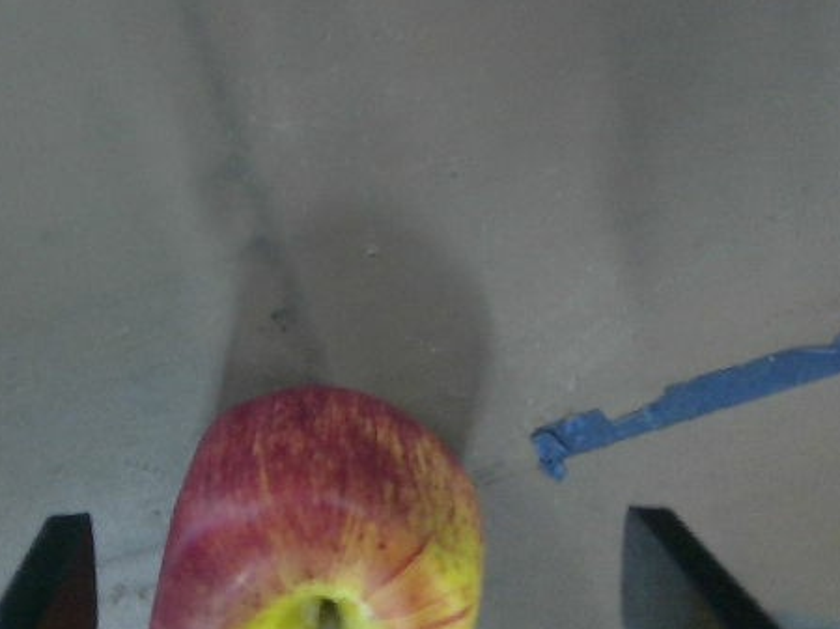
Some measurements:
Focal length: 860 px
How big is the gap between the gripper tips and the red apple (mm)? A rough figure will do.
6
